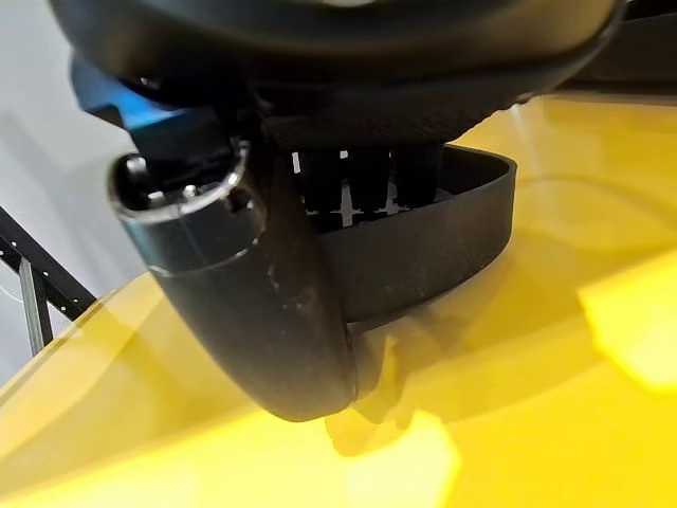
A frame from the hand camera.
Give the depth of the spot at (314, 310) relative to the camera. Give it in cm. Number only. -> 6.8
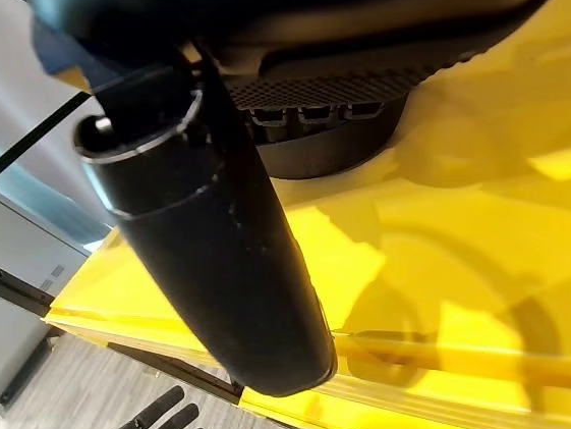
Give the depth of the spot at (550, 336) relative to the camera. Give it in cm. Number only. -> 9.6
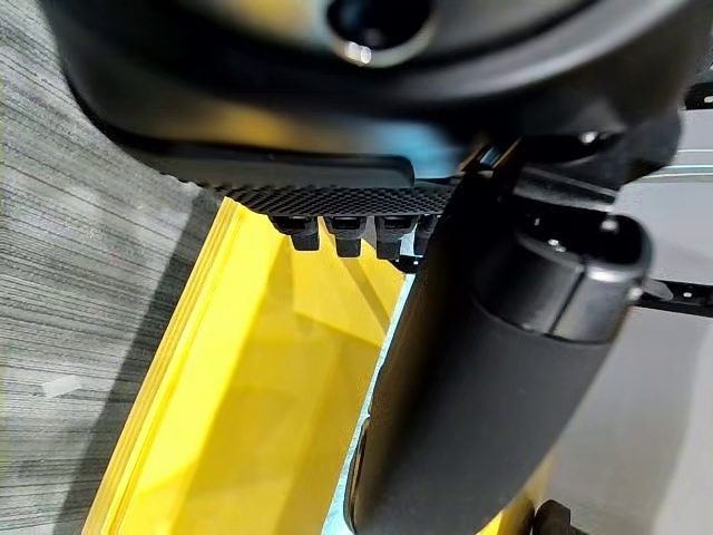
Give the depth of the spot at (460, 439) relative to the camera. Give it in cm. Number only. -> 6.9
